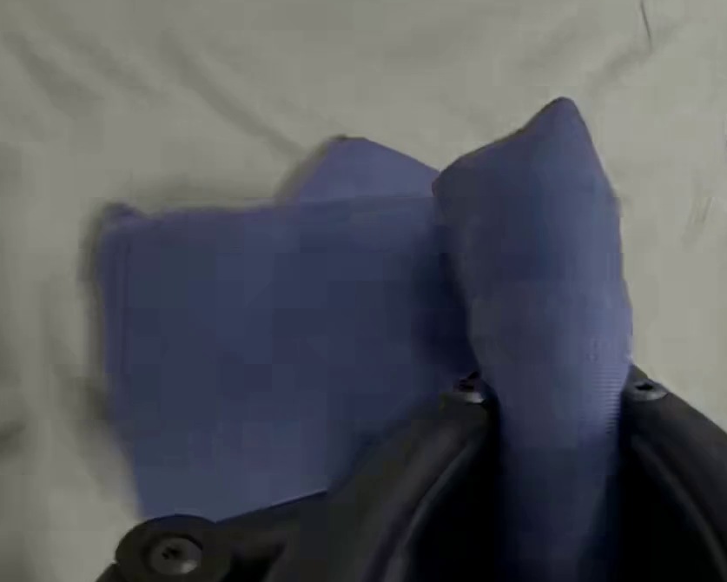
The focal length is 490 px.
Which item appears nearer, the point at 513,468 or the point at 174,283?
the point at 513,468

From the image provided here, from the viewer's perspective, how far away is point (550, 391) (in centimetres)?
8.8

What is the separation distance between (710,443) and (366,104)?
8.34 inches

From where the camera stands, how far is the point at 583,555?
80 mm

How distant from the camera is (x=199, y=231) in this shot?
179 mm

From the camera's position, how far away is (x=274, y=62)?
21.5 centimetres

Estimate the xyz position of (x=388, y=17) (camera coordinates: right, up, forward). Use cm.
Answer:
(0.6, 14.3, 23.9)

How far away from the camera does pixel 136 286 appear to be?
0.174 m

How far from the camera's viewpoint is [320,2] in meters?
0.223

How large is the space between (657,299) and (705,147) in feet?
0.605

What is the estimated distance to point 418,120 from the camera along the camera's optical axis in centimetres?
24.5

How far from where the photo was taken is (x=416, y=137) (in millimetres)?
244

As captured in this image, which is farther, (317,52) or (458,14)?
(458,14)

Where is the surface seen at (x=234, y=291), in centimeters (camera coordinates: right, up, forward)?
(-4.6, -0.2, 17.9)

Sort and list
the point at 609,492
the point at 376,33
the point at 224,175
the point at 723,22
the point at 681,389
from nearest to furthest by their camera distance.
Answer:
the point at 609,492 < the point at 224,175 < the point at 376,33 < the point at 681,389 < the point at 723,22

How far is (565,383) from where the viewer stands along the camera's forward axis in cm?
8.7

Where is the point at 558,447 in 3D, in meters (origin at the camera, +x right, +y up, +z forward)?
(0.033, -0.030, 0.085)

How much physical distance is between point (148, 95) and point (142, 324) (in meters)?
0.092

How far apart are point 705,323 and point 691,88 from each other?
0.769 feet

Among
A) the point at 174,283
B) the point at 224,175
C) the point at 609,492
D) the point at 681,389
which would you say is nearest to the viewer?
the point at 609,492

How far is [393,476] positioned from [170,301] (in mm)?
122

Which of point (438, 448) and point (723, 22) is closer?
point (438, 448)

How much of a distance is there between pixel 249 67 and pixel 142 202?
0.077 m
